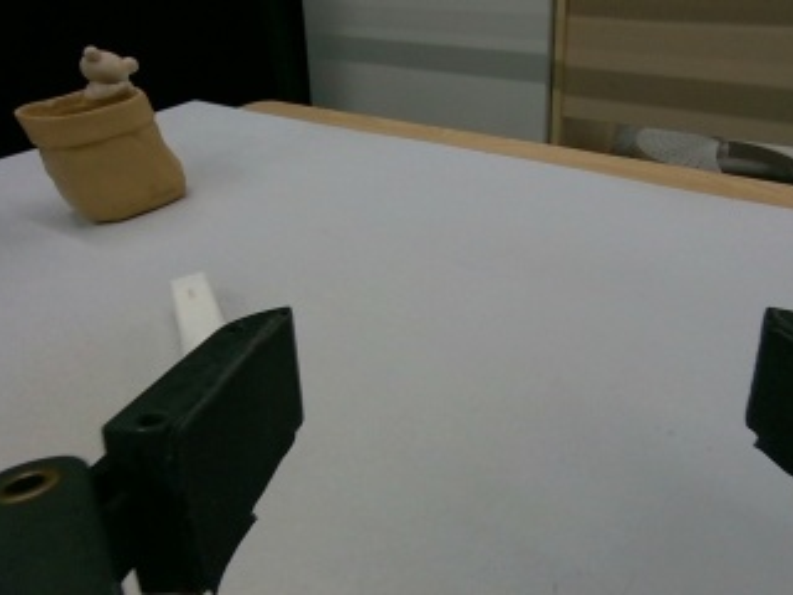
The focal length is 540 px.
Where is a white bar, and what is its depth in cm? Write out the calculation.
Pixel: (197, 306)
Endpoints: (177, 316), (218, 309)
Span in the image = √((218 - 177)² + (316 - 309)²) = 42 px
Physical span ≈ 1.9 cm
Distance from the camera = focal length · physical span / span in the image = 540 · 1.9 / 42 = 24.4 cm
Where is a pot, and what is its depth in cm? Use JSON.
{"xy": [102, 152], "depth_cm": 35.6}
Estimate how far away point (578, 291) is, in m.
0.294
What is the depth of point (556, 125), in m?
1.503
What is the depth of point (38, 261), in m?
0.340
